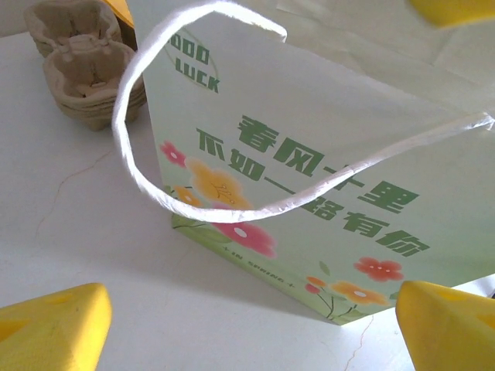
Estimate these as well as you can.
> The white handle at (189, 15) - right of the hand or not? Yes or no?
No
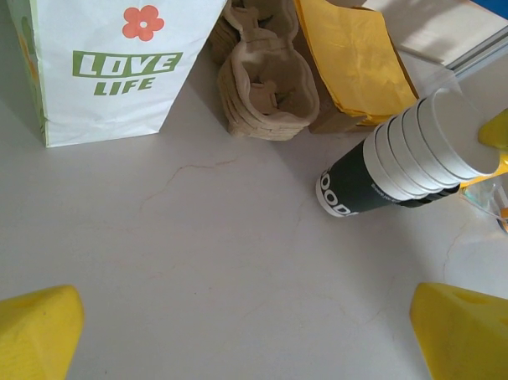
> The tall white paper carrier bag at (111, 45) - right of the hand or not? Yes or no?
No
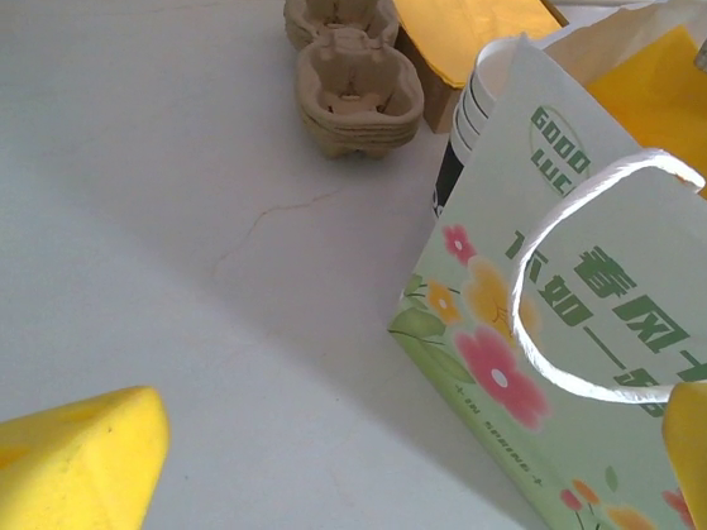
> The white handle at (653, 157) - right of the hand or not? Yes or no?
Yes
